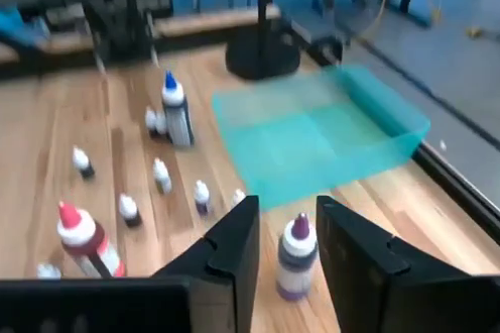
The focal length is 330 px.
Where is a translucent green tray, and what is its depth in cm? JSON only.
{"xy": [320, 142], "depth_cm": 49.9}
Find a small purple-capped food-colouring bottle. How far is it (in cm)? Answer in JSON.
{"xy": [295, 257], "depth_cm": 27.2}
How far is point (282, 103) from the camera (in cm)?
53.1
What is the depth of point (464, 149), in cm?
171.4
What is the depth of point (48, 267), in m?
0.310
